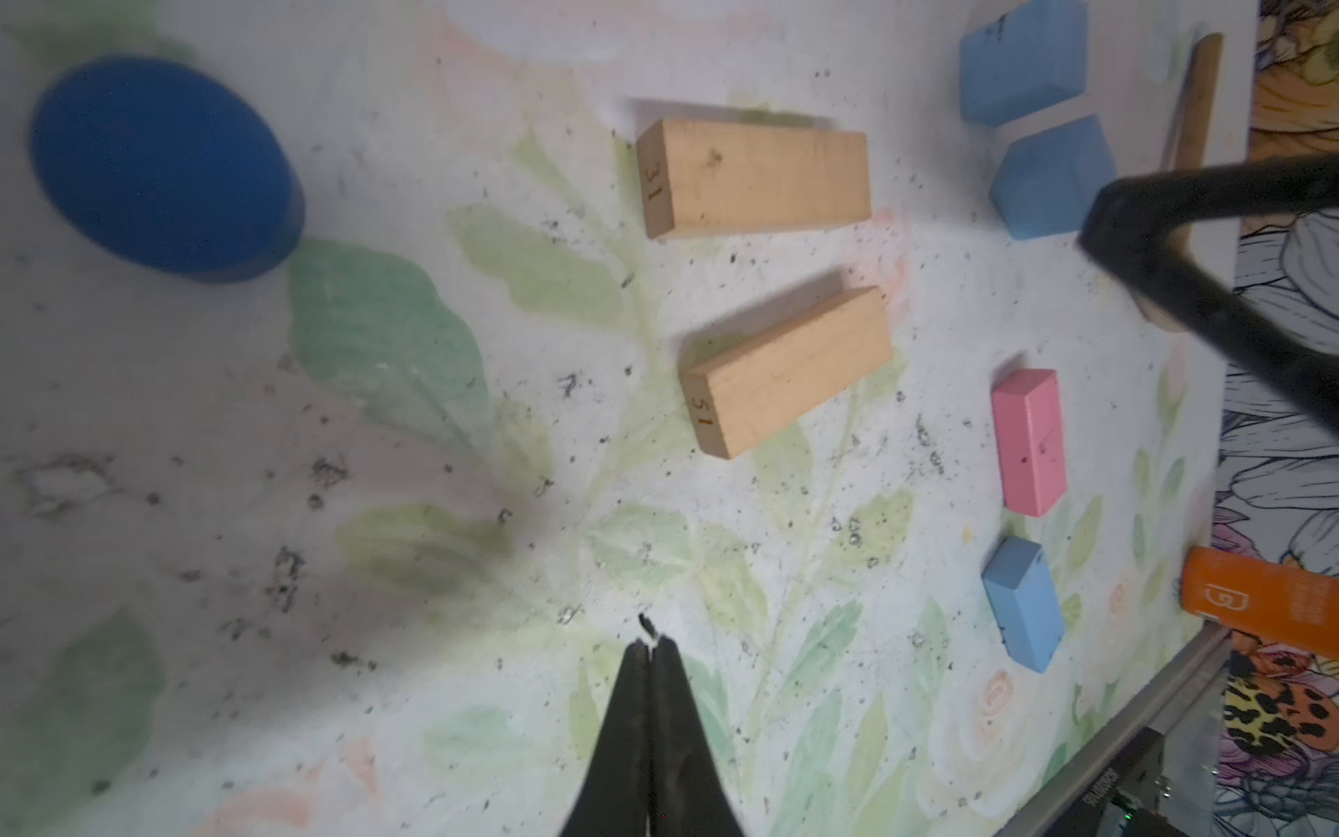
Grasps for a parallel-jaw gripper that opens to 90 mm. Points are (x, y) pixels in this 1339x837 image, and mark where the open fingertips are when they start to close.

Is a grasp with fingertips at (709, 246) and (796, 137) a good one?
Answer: No

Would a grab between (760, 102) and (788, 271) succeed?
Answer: Yes

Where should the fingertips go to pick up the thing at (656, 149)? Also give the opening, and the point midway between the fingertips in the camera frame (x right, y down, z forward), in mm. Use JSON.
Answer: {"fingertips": [[746, 98], [762, 276]], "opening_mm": 48, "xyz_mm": [31, -60, 141]}

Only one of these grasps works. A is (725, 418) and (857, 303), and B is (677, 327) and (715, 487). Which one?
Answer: B

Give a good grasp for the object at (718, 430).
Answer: [[766, 288], [802, 435]]

